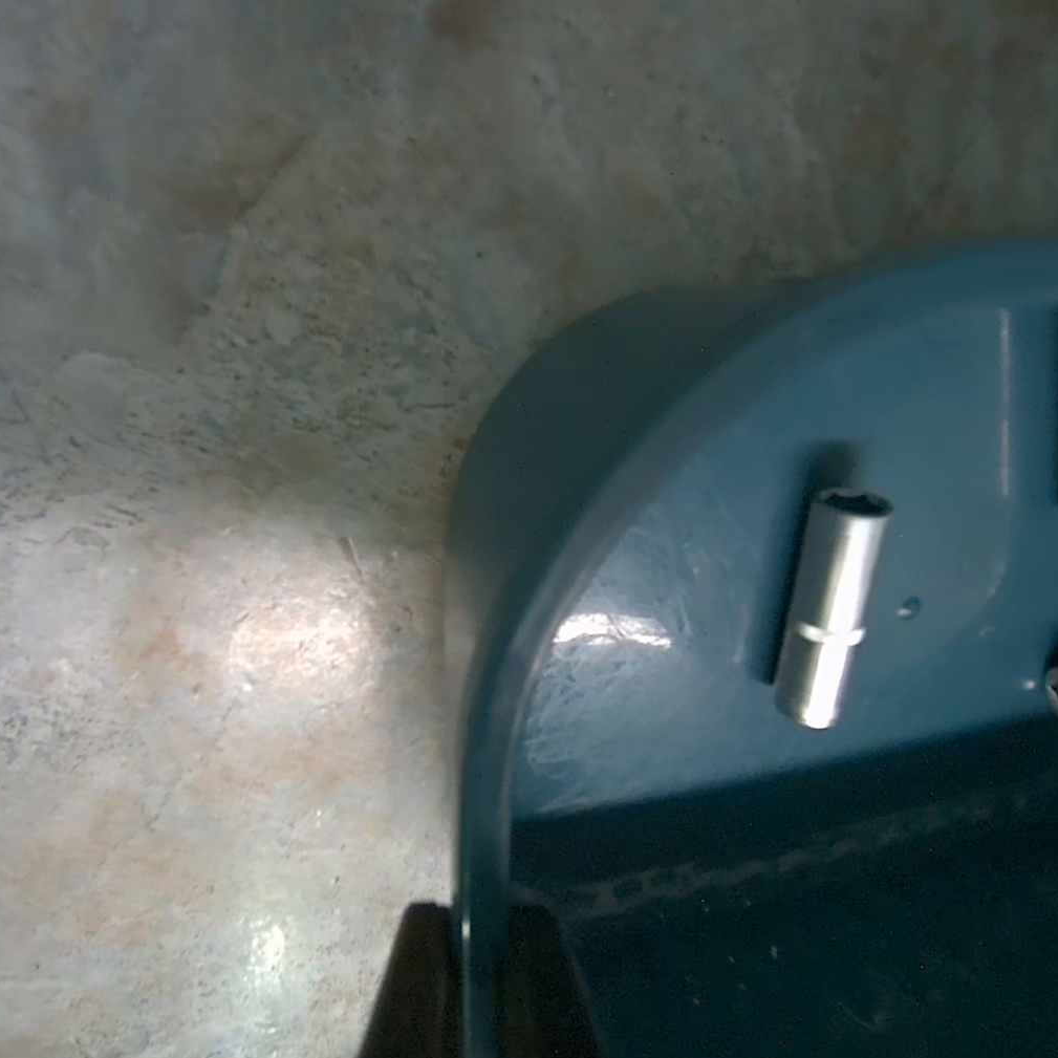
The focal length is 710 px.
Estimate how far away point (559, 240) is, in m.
0.12
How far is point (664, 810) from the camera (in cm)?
16.9
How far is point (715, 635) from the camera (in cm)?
15.2
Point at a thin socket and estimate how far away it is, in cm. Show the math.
Position in the image: (844, 517)
Edge pixels: (802, 723), (854, 491)
Apparent size = √((854 − 802)² + (723 − 491)²) = 238 px
Actual size ≈ 5.1 cm
Distance from the camera = focal length × actual size / apparent size = 710 × 5.1 / 238 = 15.2 cm
